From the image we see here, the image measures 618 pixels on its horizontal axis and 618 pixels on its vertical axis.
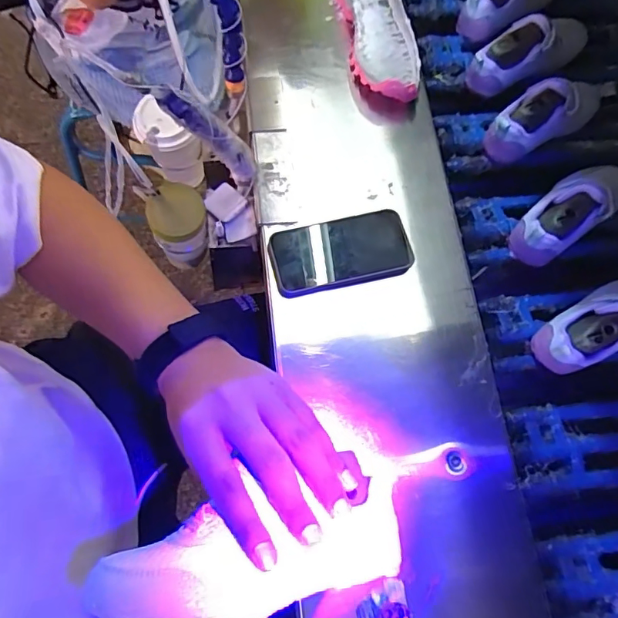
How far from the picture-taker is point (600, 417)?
59.9cm

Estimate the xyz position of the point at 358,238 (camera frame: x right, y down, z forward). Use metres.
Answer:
(0.058, -0.083, 0.576)

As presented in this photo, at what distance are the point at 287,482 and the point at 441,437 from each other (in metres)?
0.345

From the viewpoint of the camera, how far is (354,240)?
0.575 metres

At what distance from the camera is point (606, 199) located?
596 millimetres

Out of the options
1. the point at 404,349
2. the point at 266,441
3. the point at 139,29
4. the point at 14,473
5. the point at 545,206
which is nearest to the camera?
the point at 266,441

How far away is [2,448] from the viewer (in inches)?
11.95

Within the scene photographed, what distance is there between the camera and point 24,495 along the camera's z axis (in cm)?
31.0

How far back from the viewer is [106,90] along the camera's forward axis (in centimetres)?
78.5

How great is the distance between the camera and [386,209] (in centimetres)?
60.5

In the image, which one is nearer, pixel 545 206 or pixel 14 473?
pixel 14 473

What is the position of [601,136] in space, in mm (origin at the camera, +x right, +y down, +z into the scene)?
(451, -268, 785)

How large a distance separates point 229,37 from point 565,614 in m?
0.761

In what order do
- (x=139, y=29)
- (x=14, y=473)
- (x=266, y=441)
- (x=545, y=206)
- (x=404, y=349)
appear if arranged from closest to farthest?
(x=266, y=441)
(x=14, y=473)
(x=404, y=349)
(x=545, y=206)
(x=139, y=29)

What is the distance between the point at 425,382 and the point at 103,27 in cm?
70.2

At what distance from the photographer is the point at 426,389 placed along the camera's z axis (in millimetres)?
558

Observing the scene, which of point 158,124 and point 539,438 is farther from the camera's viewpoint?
point 158,124

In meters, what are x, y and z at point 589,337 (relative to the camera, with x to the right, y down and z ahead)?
(0.301, 0.031, 0.542)

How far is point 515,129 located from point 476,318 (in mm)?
264

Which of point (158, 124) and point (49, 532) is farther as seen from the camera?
point (158, 124)

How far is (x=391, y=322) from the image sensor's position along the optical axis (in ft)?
1.908

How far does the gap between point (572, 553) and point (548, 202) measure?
41.2 centimetres

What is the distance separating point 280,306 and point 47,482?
1.078ft
